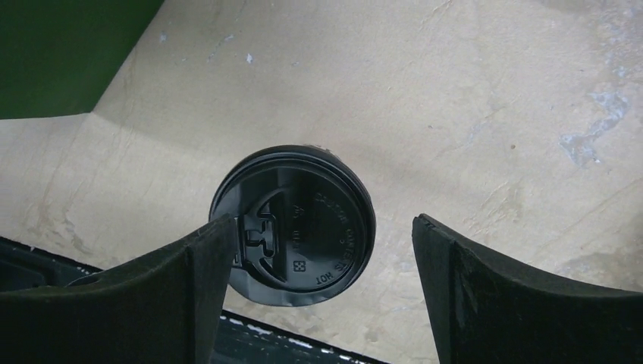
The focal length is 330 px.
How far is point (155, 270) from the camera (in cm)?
8.3
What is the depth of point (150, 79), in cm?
26.9
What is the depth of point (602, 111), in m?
0.249
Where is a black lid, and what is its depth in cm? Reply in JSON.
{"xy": [303, 220], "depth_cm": 16.1}
